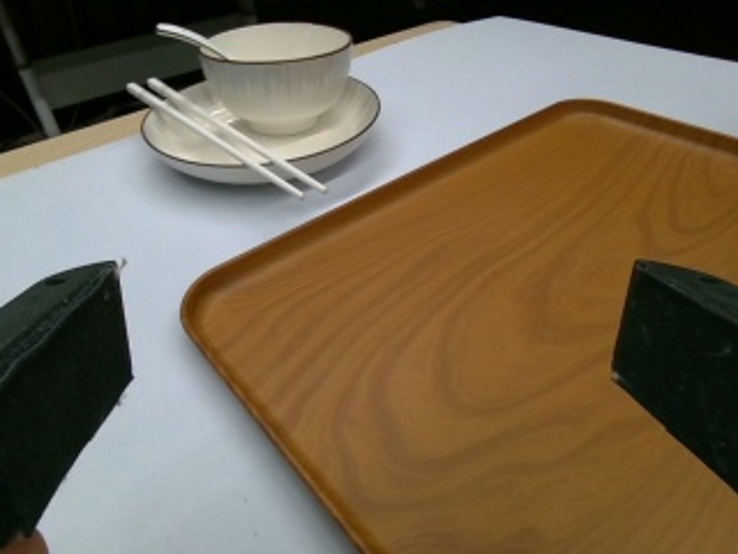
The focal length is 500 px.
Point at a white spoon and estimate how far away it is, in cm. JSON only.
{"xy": [171, 31], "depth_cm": 36.7}
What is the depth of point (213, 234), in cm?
31.3
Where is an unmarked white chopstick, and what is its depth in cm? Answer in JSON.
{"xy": [183, 118], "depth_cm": 36.3}
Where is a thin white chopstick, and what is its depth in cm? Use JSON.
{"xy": [162, 88], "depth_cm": 42.0}
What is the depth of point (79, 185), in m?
0.369
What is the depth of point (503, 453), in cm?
19.4
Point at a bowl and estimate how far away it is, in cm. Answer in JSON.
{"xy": [280, 81], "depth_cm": 34.4}
